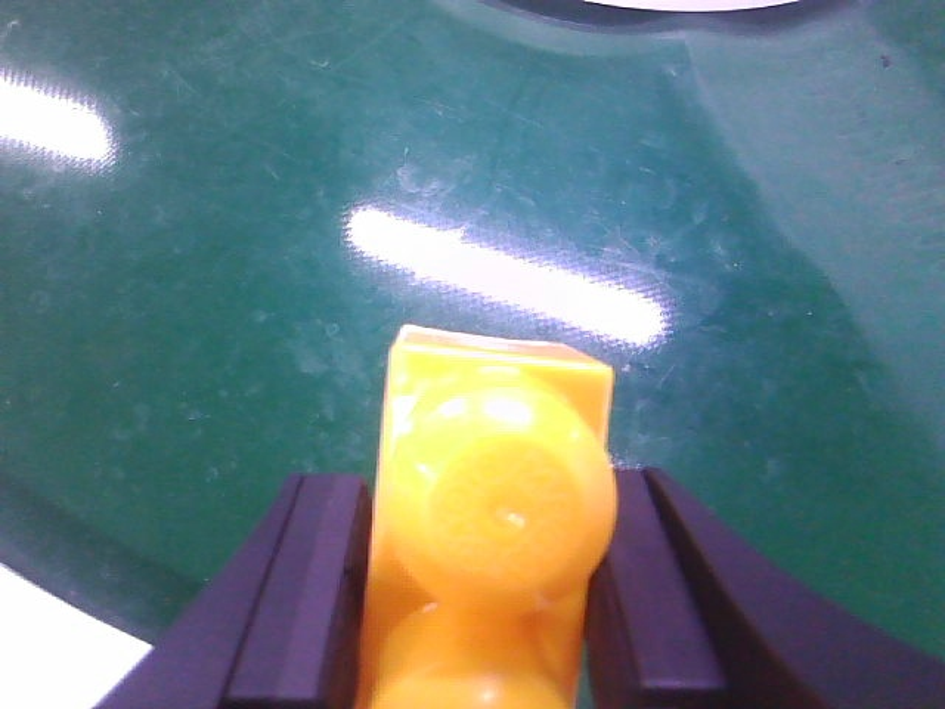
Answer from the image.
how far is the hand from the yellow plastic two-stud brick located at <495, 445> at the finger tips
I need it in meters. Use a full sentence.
Right now, the yellow plastic two-stud brick located at <495, 445> is 0.033 m from the gripper tips.

